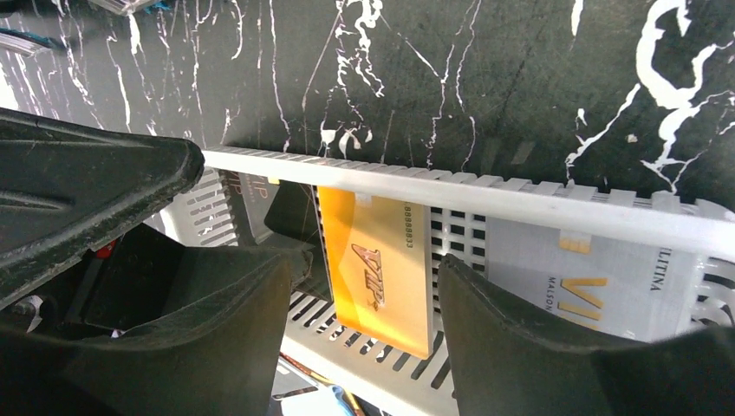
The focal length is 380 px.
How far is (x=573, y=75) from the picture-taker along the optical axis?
0.108 m

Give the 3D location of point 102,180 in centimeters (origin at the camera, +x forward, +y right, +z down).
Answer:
(10.1, -7.2, -0.8)

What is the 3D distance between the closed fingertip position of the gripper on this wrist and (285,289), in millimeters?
32

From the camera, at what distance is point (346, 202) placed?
16.2 centimetres

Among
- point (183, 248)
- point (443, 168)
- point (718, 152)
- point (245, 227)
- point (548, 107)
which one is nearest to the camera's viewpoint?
point (718, 152)

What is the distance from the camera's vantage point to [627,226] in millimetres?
83

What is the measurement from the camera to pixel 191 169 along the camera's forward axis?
102 millimetres

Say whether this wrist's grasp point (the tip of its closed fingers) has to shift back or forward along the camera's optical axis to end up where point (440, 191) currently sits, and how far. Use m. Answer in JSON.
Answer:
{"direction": "back", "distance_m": 0.041}

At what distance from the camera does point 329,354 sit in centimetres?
18.3

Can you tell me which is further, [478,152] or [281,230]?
[281,230]

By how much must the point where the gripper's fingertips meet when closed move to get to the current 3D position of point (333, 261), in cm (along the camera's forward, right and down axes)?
(3.4, -1.5, 0.5)

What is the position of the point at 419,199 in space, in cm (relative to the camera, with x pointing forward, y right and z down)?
(11.3, 1.5, -0.4)

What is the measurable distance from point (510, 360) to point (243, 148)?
184mm

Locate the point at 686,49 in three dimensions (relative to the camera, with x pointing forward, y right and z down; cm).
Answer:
(9.2, 7.9, -4.0)

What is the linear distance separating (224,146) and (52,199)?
141mm

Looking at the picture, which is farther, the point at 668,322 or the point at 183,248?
the point at 183,248

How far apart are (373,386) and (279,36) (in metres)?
0.163

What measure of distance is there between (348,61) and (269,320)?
105 millimetres

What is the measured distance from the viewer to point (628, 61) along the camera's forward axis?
3.92 inches

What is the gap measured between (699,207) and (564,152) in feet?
0.121

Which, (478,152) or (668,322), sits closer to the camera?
(668,322)

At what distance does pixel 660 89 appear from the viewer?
0.098m

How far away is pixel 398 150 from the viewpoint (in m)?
0.156

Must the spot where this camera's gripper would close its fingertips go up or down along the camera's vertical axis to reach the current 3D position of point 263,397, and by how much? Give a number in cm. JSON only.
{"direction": "down", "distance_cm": 3.5}

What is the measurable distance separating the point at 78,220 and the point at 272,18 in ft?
0.396

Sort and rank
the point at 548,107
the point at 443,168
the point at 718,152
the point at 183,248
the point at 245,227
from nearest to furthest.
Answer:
the point at 718,152 < the point at 548,107 < the point at 443,168 < the point at 183,248 < the point at 245,227

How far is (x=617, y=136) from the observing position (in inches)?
4.23
